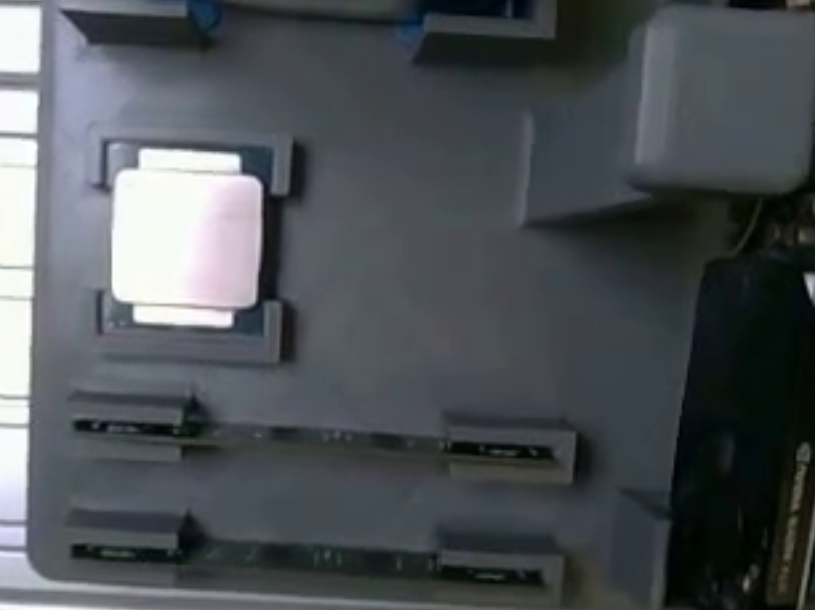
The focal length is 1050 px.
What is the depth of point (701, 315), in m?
0.284
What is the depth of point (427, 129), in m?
0.306
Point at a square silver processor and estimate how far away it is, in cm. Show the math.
Location: (185, 227)
Edges: (187, 171), (187, 323)
Size in the image = 323 - 171 = 152 px
True size ≈ 4.3 cm
Depth = focal length × true size / size in the image = 1050 × 4.3 / 152 = 29.7 cm
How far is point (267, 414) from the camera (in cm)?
31.9
